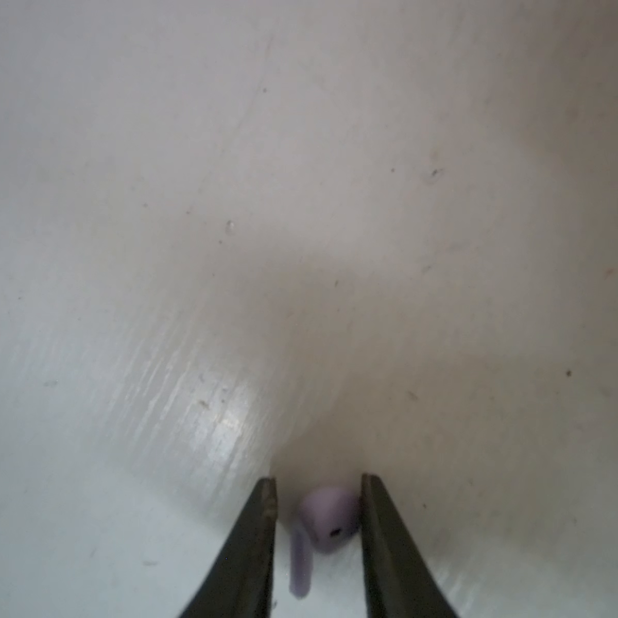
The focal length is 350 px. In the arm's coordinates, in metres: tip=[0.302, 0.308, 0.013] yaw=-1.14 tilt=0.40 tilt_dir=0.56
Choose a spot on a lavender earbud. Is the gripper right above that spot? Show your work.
Lavender earbud: at (327, 516)
Going straight down, the gripper lands at: (314, 490)
Gap right in the picture ≈ 0.004 m
Gap up in the picture ≈ -0.005 m
Picture right, in the arm's axes = (cos(yaw), sin(yaw)) = (cos(-1.14), sin(-1.14)) = (0.418, -0.909)
Picture up, in the arm's axes = (-sin(yaw), cos(yaw)) = (0.909, 0.418)
Move = gap right × picture right + gap up × picture up = 0.004 × (0.418, -0.909) + (-0.005) × (0.909, 0.418) = (-0.003, -0.006) m
Goal = tip + move = (0.302, 0.308) + (-0.003, -0.006) = (0.299, 0.302) m
Length of the move = √((-0.003)² + (-0.006)²) = 0.007 m
Lined up (within 0.02 m)? 0.007 < 0.02, so yes
